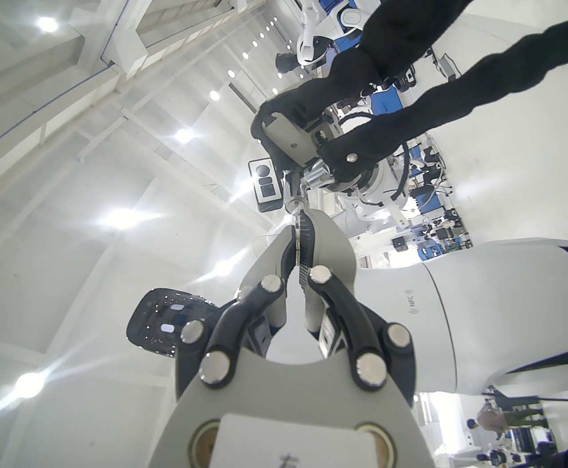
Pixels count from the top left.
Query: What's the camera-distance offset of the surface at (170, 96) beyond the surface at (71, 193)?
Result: Roughly 4.4 ft farther from the camera.
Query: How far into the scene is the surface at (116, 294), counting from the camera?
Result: I'd say 8.3 ft.
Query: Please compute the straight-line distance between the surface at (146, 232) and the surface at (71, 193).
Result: Roughly 3.3 ft in a straight line.
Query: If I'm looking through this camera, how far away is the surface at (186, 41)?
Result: Looks like 13.8 ft.
